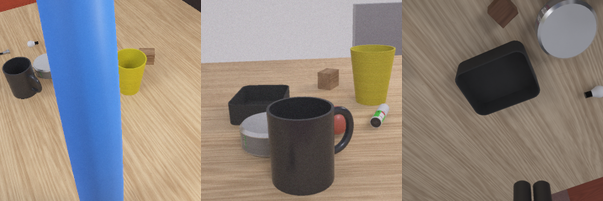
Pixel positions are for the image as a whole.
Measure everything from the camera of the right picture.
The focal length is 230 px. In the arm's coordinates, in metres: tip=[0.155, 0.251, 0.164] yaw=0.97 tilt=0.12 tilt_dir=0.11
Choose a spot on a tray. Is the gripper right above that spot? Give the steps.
Tray: pixel (498, 78)
Going straight down, the gripper lands at: (508, 28)
Error right in the image ≈ -0.019 m
Error up in the image ≈ -0.086 m
Image right, in the arm's axes = (cos(yaw), sin(yaw)) = (cos(0.97), sin(0.97)) = (0.565, 0.825)
Image up, in the arm's axes = (-sin(yaw), cos(yaw)) = (-0.825, 0.565)
Move = error right · image right + error up · image up = -0.019 · (0.565, 0.825) + (-0.086) · (-0.825, 0.565) = (0.060, -0.064) m
Target = tip + move = (0.155, 0.251) + (0.060, -0.064) = (0.215, 0.187) m
Distance to move = √(0.060² + (-0.064)²) = 0.088 m
Lined up (within 0.02 m)? 0.088 ≥ 0.02, so no
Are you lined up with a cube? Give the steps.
Cube: pixel (502, 11)
Going straight down, the gripper lands at: (508, 28)
Error right in the image ≈ -0.009 m
Error up in the image ≈ 0.033 m
Image right, in the arm's axes = (cos(yaw), sin(yaw)) = (cos(0.97), sin(0.97)) = (0.565, 0.825)
Image up, in the arm's axes = (-sin(yaw), cos(yaw)) = (-0.825, 0.565)
Move = error right · image right + error up · image up = -0.009 · (0.565, 0.825) + 0.033 · (-0.825, 0.565) = (-0.032, 0.011) m
Target = tip + move = (0.155, 0.251) + (-0.032, 0.011) = (0.123, 0.262) m
Distance to move = √((-0.032)² + 0.011²) = 0.034 m
Lined up (within 0.02 m)? 0.034 ≥ 0.02, so no
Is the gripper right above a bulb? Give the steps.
Bulb: pixel (596, 92)
Going straight down, the gripper lands at: (508, 28)
Error right in the image ≈ 0.153 m
Error up in the image ≈ -0.112 m
Image right, in the arm's axes = (cos(yaw), sin(yaw)) = (cos(0.97), sin(0.97)) = (0.565, 0.825)
Image up, in the arm's axes = (-sin(yaw), cos(yaw)) = (-0.825, 0.565)
Move = error right · image right + error up · image up = 0.153 · (0.565, 0.825) + (-0.112) · (-0.825, 0.565) = (0.179, 0.063) m
Target = tip + move = (0.155, 0.251) + (0.179, 0.063) = (0.334, 0.314) m
Distance to move = √(0.179² + 0.063²) = 0.190 m
Lined up (within 0.02 m)? 0.190 ≥ 0.02, so no
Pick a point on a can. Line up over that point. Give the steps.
Can: pixel (565, 28)
Going straight down, the gripper lands at: (508, 28)
Error right in the image ≈ 0.076 m
Error up in the image ≈ 0.011 m
Image right, in the arm's axes = (cos(yaw), sin(yaw)) = (cos(0.97), sin(0.97)) = (0.565, 0.825)
Image up, in the arm's axes = (-sin(yaw), cos(yaw)) = (-0.825, 0.565)
Move = error right · image right + error up · image up = 0.076 · (0.565, 0.825) + 0.011 · (-0.825, 0.565) = (0.034, 0.069) m
Target = tip + move = (0.155, 0.251) + (0.034, 0.069) = (0.189, 0.320) m
Distance to move = √(0.034² + 0.069²) = 0.077 m
Lined up to begin with (within 0.02 m)? 0.077 ≥ 0.02, so no
